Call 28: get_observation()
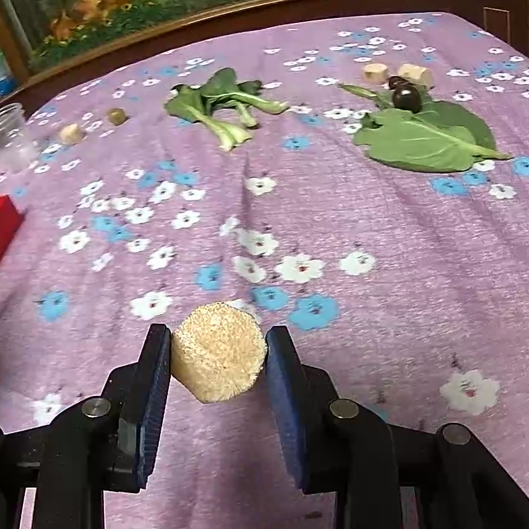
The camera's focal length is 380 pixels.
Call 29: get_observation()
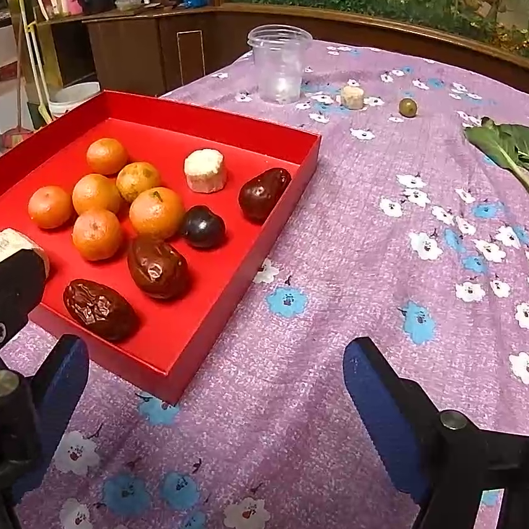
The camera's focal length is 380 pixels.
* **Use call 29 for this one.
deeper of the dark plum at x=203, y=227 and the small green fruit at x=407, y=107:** the small green fruit
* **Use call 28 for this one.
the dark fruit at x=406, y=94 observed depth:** 29.9 cm
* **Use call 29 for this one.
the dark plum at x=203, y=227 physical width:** 3.0 cm
